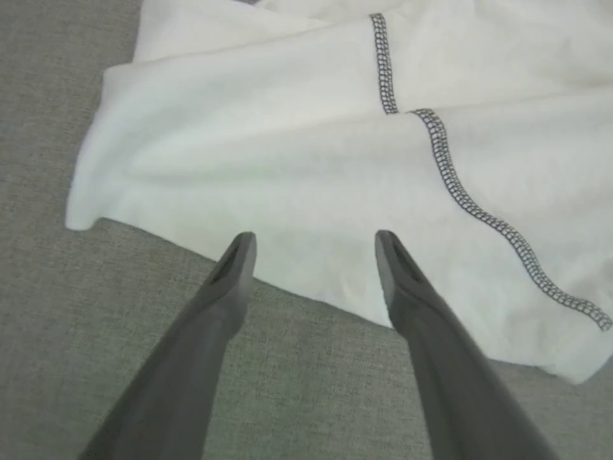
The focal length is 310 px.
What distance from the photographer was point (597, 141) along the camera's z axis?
176 millimetres

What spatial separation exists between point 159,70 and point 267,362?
127mm

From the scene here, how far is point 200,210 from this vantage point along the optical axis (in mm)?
133

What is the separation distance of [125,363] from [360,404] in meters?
0.096

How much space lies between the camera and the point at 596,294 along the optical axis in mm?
163

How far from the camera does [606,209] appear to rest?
0.177 metres

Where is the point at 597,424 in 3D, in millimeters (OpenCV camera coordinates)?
(146, 98, 152)

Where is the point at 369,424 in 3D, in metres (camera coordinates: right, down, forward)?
(0.026, 0.082, 0.132)

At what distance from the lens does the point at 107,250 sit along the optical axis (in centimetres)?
12.6

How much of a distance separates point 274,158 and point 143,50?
8.3 cm

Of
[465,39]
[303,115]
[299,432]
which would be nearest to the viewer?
[299,432]

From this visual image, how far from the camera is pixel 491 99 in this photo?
173 millimetres

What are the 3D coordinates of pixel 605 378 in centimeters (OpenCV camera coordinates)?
(15.5, 7.7, 15.7)

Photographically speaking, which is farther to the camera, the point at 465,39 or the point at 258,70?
the point at 465,39

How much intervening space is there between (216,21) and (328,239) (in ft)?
0.400

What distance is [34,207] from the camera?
12.6 cm

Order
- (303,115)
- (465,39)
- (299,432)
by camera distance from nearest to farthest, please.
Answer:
(299,432), (303,115), (465,39)

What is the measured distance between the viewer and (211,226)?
0.133m

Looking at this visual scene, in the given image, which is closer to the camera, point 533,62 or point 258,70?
point 258,70

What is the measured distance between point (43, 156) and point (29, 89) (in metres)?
0.037

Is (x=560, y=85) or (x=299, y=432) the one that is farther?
(x=560, y=85)

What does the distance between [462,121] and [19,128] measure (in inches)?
8.40

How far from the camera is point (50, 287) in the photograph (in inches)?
4.71
